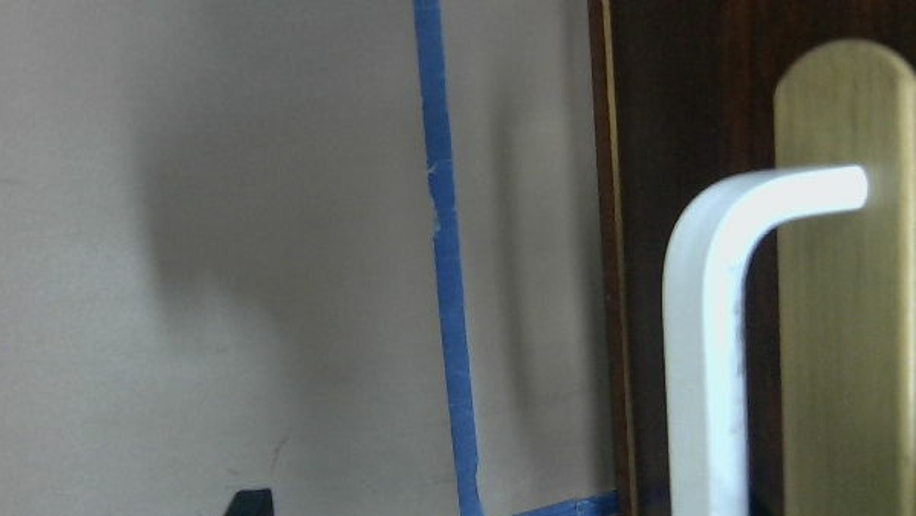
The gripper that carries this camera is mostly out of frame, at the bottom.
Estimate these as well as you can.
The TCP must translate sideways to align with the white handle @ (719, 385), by 4.3 centimetres to the right.
